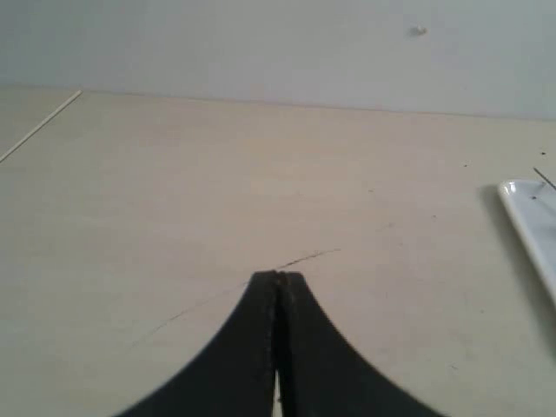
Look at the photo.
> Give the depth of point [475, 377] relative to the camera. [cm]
30.5 cm.
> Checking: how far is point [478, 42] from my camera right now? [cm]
60.9 cm.
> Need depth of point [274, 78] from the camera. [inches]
26.1 in.
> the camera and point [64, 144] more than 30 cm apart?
Yes.
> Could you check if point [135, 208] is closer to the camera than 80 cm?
Yes.
